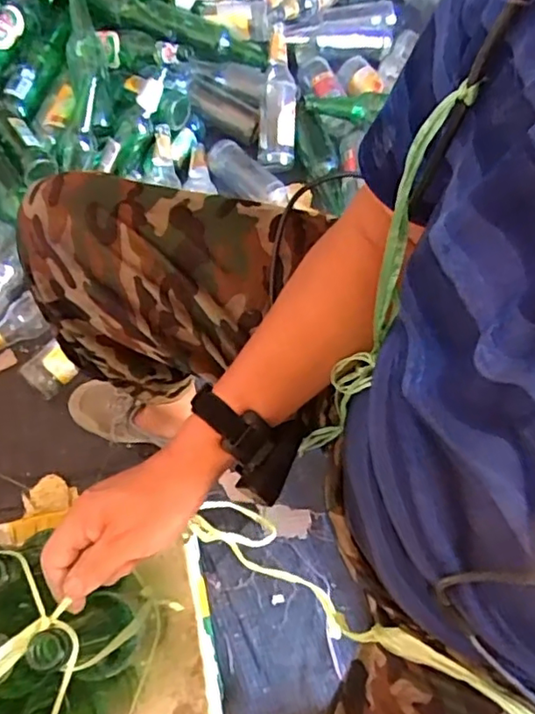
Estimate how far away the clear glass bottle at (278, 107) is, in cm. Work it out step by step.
Endpoints: (281, 26), (273, 170)
Real size ≈ 28.1 cm
Size in pixels = sqrt((281 - 273)^2 + (170 - 26)^2) = 144 px
Focal length ≈ 590 px
Depth = focal length * real size / size in pixels = 590 * 28.1 / 144 = 115.1 cm
